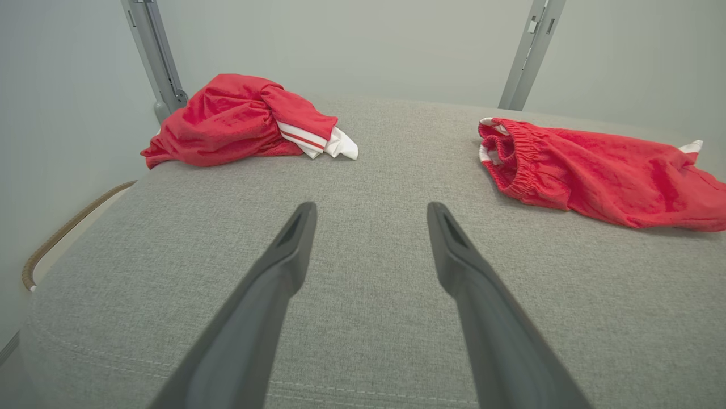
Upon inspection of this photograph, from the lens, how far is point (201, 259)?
0.224 meters

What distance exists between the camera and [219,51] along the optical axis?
776 millimetres

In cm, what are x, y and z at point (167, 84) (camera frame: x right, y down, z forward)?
(-55.2, -31.5, 76.8)

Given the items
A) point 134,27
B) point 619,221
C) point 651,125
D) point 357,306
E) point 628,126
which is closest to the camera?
point 357,306

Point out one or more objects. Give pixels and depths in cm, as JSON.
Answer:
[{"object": "garment", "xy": [600, 170], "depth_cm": 26.7}]

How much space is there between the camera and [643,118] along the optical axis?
0.780 metres

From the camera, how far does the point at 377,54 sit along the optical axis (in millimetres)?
748

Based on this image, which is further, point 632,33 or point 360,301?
point 632,33

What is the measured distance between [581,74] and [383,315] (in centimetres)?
88.7

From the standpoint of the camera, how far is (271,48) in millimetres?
761

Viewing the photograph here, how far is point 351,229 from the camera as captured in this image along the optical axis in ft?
0.816

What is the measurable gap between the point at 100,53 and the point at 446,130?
71.4cm

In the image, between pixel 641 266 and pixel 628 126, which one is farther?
pixel 628 126

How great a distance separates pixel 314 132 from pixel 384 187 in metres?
0.103

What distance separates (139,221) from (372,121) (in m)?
0.305

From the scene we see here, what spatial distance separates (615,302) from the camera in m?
0.210

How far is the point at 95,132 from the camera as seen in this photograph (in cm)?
55.1

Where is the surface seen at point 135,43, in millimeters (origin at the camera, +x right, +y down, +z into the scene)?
(-547, -368, 644)
